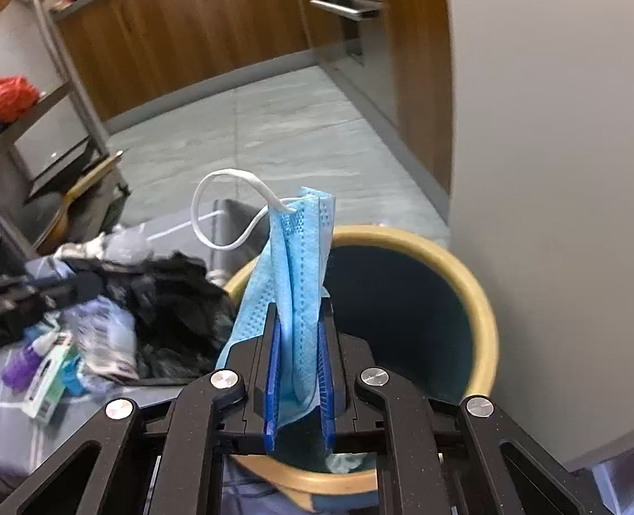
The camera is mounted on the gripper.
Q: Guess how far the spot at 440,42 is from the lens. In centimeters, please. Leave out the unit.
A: 41.5
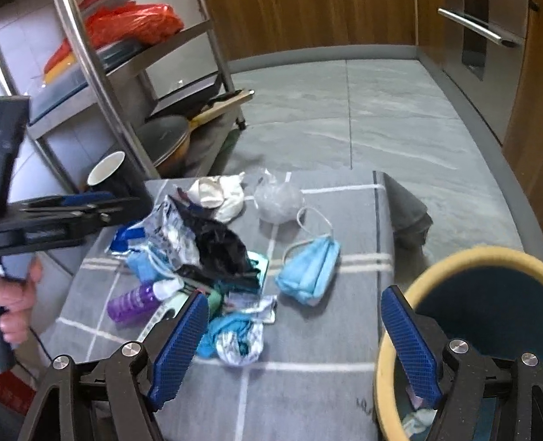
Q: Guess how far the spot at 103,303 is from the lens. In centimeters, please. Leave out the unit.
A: 35.4
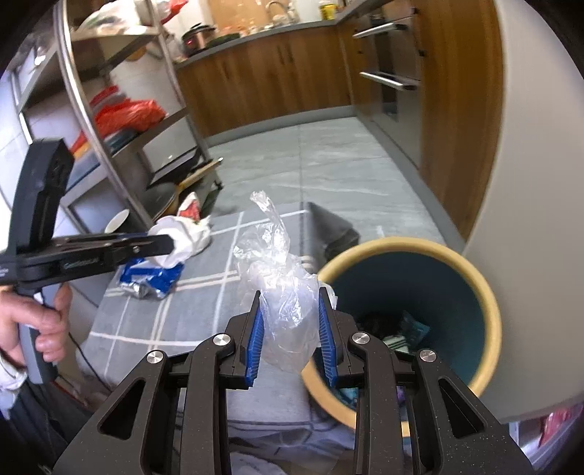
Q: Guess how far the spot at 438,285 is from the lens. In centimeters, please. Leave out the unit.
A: 28.9
